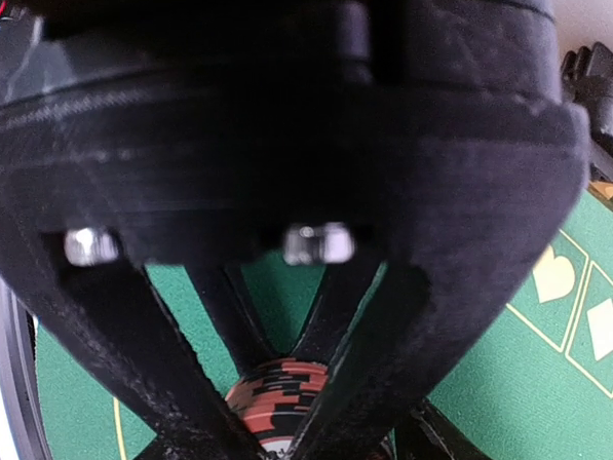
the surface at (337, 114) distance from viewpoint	0.023 m.
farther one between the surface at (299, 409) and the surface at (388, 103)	The surface at (299, 409).
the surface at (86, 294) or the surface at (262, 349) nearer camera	The surface at (86, 294).
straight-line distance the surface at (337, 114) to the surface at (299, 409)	0.057 m.
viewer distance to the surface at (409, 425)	0.070 m.
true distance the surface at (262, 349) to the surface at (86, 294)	0.060 m.
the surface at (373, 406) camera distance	0.039 m.
